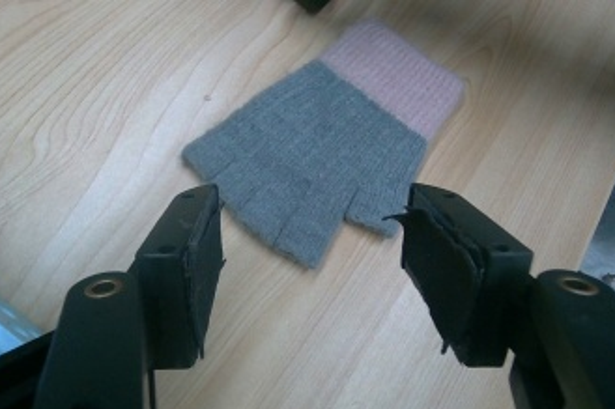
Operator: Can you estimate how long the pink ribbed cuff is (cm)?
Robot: About 8.5 centimeters
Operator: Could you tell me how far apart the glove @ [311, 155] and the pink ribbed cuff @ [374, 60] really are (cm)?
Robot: About 8.6 centimeters
